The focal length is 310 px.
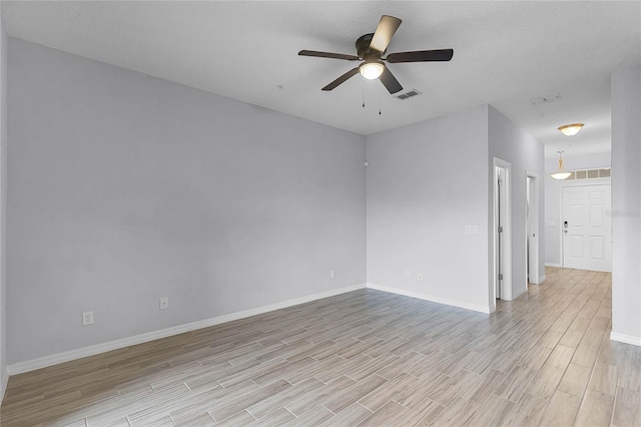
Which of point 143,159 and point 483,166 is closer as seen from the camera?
point 143,159

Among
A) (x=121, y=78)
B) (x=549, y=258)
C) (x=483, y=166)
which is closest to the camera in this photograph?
(x=121, y=78)

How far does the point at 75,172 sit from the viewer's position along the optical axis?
2.98m

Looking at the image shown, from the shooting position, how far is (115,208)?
10.4 ft

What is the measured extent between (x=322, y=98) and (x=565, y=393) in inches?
153

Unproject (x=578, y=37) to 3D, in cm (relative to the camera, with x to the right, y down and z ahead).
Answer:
(223, -152, 268)

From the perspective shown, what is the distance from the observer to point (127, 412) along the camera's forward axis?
216 centimetres

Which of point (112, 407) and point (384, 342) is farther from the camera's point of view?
point (384, 342)

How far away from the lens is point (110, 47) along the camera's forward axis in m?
2.87

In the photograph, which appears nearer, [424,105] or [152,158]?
[152,158]

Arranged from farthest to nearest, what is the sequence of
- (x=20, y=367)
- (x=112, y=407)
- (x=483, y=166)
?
(x=483, y=166) > (x=20, y=367) > (x=112, y=407)

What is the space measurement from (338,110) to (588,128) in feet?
14.7

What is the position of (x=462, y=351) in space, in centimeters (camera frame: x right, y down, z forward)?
(142, 138, 312)

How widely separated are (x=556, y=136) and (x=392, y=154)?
10.9ft

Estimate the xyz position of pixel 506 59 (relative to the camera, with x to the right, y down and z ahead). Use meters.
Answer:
(1.85, -1.53, 3.08)

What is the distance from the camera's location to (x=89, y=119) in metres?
3.06

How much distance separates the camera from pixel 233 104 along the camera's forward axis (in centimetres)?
413

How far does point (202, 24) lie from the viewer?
255 cm

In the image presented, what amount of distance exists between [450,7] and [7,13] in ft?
11.1

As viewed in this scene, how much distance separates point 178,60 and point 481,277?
4.59m

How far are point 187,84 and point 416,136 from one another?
3524mm

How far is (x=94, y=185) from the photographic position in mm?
3070

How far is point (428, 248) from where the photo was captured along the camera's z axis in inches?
197
